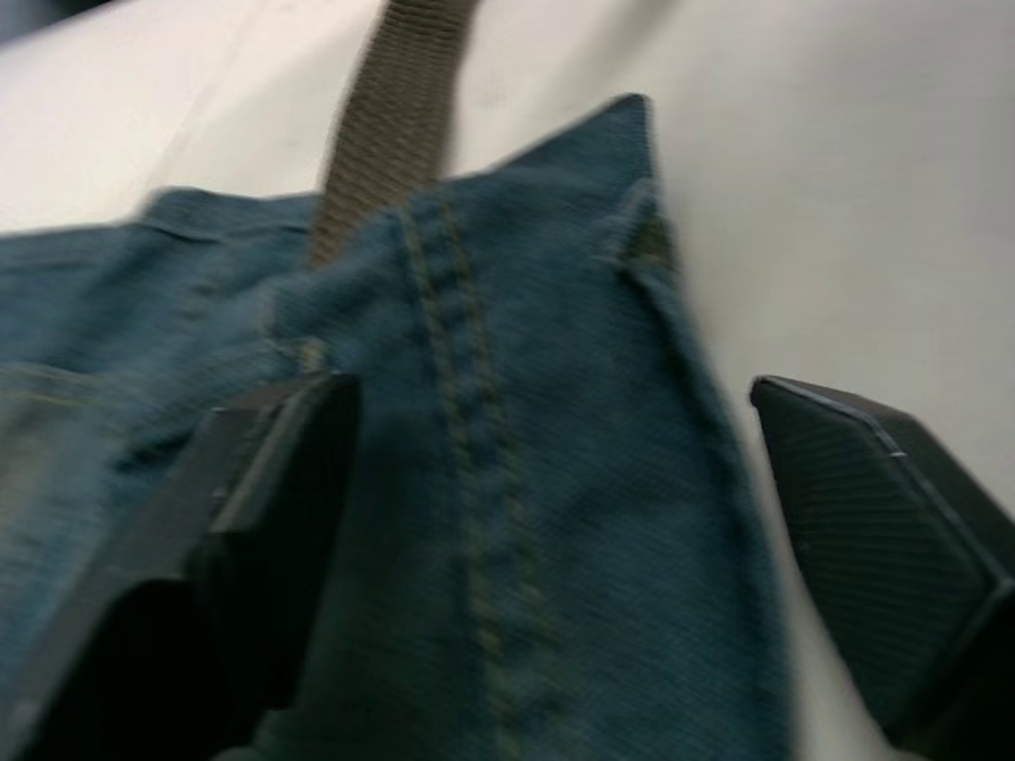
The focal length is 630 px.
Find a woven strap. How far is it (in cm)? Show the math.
Position in the image: (392, 127)
Opposite edges: (341, 120), (442, 145)
Span in the image = sqrt((442 - 341)**2 + (145 - 120)**2) = 104 px
Physical span ~ 2.6 cm
Depth = focal length * physical span / span in the image = 630 * 2.6 / 104 = 15.8 cm
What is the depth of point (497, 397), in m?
0.10
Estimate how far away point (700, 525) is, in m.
0.08
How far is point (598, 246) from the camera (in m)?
0.10
